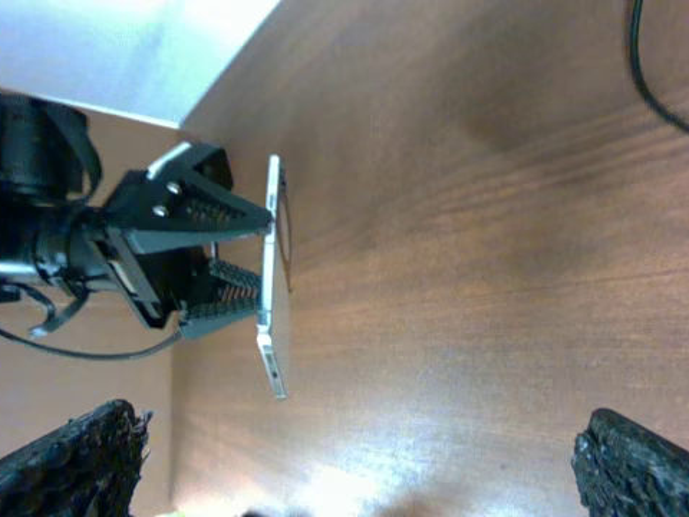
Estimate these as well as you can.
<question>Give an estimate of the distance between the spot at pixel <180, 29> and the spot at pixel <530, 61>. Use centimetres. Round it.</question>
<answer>62 centimetres</answer>
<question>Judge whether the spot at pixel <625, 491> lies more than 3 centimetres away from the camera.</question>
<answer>Yep</answer>
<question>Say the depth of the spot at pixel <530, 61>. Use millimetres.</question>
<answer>342 millimetres</answer>
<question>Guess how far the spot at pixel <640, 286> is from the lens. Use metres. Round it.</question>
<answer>0.27 metres</answer>
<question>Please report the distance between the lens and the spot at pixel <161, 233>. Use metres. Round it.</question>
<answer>0.27 metres</answer>
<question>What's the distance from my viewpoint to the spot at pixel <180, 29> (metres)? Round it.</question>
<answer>0.76 metres</answer>
